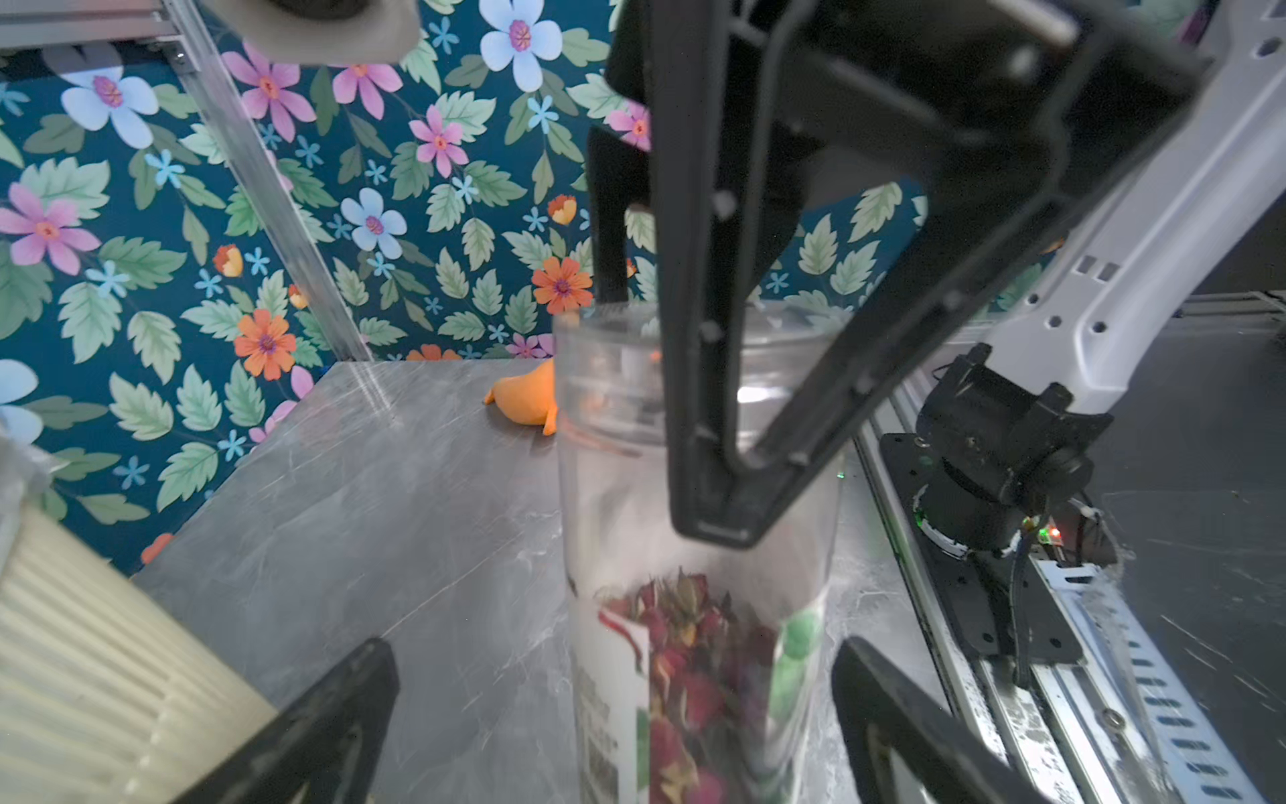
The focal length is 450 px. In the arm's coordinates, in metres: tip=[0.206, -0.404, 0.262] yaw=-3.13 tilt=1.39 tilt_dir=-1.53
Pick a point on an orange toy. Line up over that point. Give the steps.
Orange toy: pixel (520, 394)
Going straight down, the gripper lands at: (627, 682)
Offset right in the picture ≈ -0.144 m
Offset up in the picture ≈ 0.375 m
Picture right, in the arm's axes = (cos(yaw), sin(yaw)) = (cos(-3.13), sin(-3.13)) = (-1.000, -0.012)
Picture up, in the arm's axes = (-sin(yaw), cos(yaw)) = (0.012, -1.000)
Move = offset right * picture right + offset up * picture up = -0.144 * (-1.000, -0.012) + 0.375 * (0.012, -1.000) = (0.148, -0.373) m
Goal = tip + move = (0.206, -0.404) + (0.148, -0.373) = (0.354, -0.777) m
Length of the move = sqrt(0.148^2 + (-0.373)^2) = 0.401 m
Already lined up (within 0.02 m)? 0.401 >= 0.02, so no
